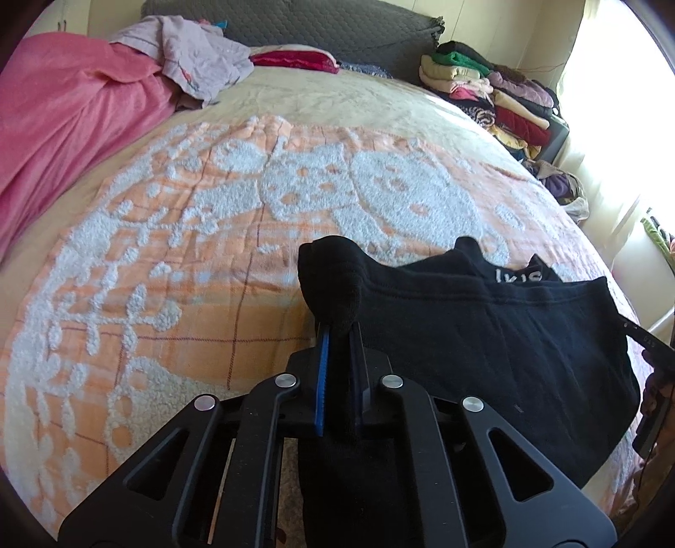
| point (x=449, y=326) distance from viewpoint (inches) | 6 |
| point (x=155, y=362) z distance from camera (inches) | 5 |
| depth order point (x=458, y=97) vs point (x=320, y=375) - farther | point (x=458, y=97) |
| larger camera distance point (x=215, y=407) or point (x=198, y=280) | point (x=198, y=280) |
| point (x=133, y=372) camera depth (inches) | 4 |
